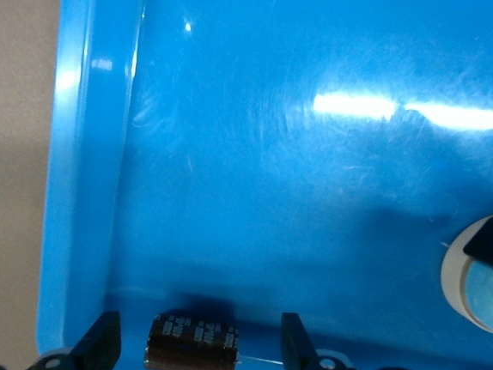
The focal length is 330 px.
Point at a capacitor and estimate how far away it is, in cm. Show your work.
Pixel: (192, 349)
Edge pixels: (148, 338), (237, 355)
Apparent size = sqrt((237 - 148)**2 + (355 - 338)**2) = 91 px
Actual size ~ 4.6 cm
Depth = focal length * actual size / apparent size = 330 * 4.6 / 91 = 16.7 cm
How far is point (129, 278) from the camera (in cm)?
18.6
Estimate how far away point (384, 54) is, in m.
0.16
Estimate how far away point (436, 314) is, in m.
0.18
